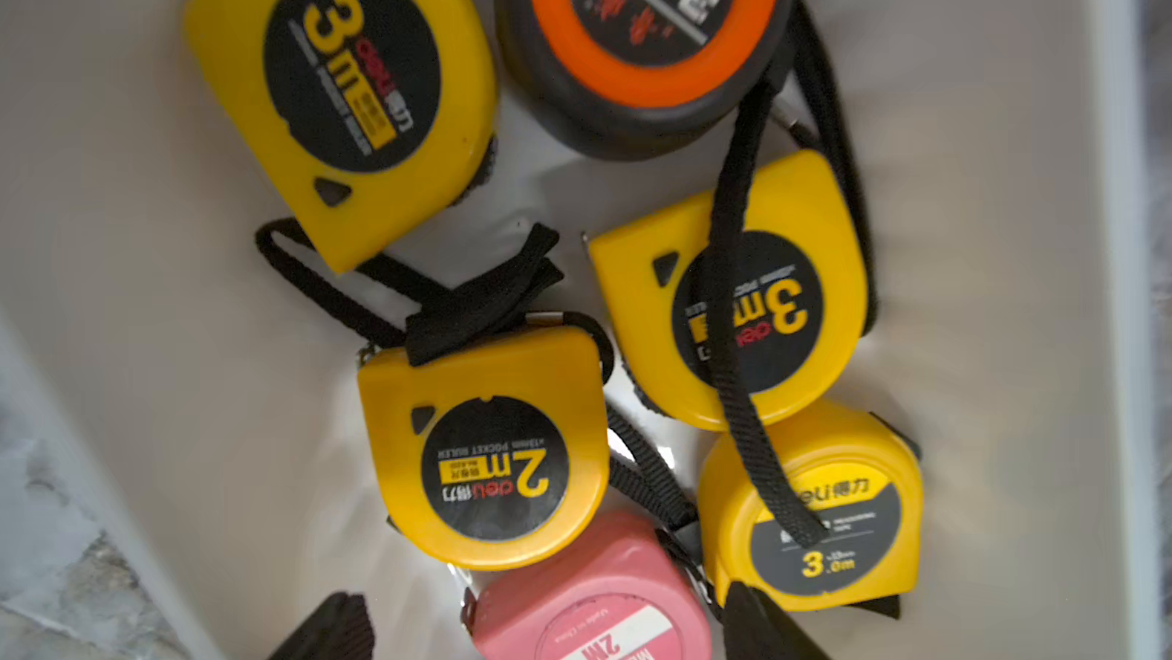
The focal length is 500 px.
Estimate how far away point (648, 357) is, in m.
0.117
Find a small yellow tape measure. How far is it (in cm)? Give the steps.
Location: (850, 464)
Opposite edges: (702, 520), (923, 491)
Size in the image = sqrt((923 - 702)^2 + (520 - 491)^2) = 223 px
Real size ≈ 5.5 cm
Depth = focal length * real size / size in the image = 500 * 5.5 / 223 = 12.3 cm
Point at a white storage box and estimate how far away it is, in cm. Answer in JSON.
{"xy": [73, 181], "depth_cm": 7.9}
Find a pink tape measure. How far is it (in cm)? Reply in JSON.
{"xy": [588, 627], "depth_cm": 14.2}
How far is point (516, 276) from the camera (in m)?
0.125
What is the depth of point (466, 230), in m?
0.134
